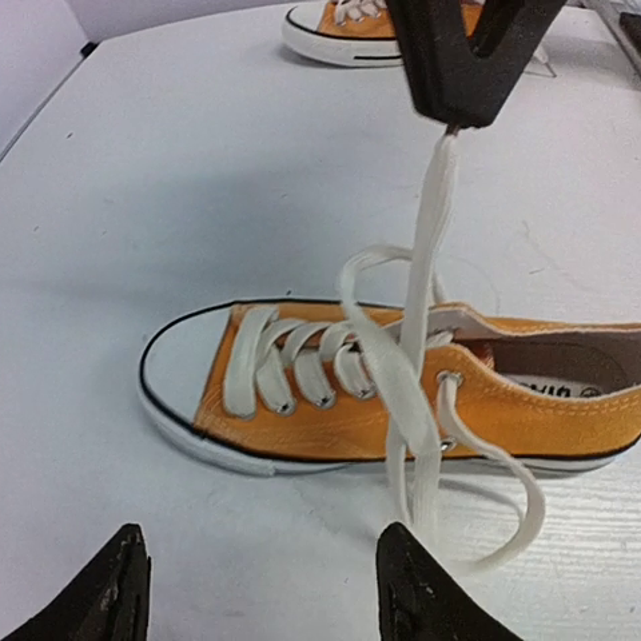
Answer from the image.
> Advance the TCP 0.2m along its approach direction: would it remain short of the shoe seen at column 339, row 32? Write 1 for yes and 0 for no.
1
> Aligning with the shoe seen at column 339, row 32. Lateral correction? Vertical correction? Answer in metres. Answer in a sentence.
Shift it 0.064m to the right and 0.163m up.
